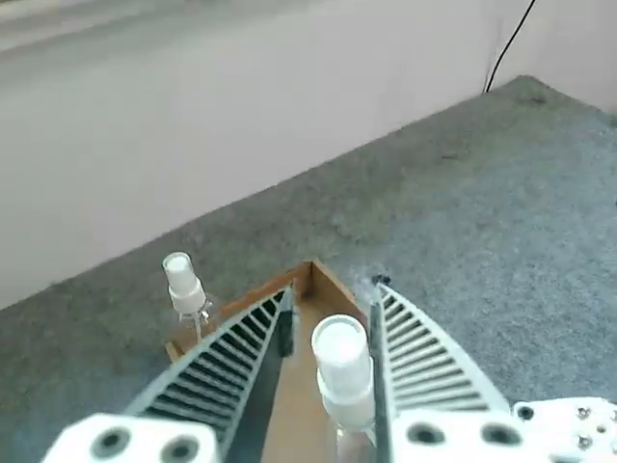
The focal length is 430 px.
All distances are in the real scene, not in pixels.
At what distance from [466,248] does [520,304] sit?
0.08 m

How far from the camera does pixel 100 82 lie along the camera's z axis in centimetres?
40.6

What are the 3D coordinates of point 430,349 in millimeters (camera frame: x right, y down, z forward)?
(28, 27, 98)

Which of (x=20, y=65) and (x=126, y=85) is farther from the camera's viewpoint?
(x=126, y=85)

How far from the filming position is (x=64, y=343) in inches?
17.08

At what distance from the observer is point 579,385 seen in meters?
0.35

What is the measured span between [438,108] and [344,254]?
0.32m

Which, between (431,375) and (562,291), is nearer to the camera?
(431,375)

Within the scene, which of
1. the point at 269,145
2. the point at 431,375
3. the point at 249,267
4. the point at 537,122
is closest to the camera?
the point at 431,375

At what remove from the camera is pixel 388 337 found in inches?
4.17

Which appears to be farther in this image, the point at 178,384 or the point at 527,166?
the point at 527,166

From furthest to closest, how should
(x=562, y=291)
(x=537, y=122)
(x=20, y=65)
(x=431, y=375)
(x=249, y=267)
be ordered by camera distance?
(x=537, y=122)
(x=249, y=267)
(x=562, y=291)
(x=20, y=65)
(x=431, y=375)

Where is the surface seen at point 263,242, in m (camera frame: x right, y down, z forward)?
(-0.052, 0.014, 0.504)

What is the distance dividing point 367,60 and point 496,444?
21.25 inches

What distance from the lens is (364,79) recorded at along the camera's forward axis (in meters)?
0.56

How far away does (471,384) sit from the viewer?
0.09 meters

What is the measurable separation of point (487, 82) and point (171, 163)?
0.51 m

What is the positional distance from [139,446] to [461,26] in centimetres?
65.8

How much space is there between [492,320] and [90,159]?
0.42m

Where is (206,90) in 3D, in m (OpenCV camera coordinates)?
(-0.107, -0.149, 0.463)

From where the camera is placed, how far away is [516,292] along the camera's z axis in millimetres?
416

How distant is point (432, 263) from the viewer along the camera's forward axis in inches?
17.83

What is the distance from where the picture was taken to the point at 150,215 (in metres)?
0.50
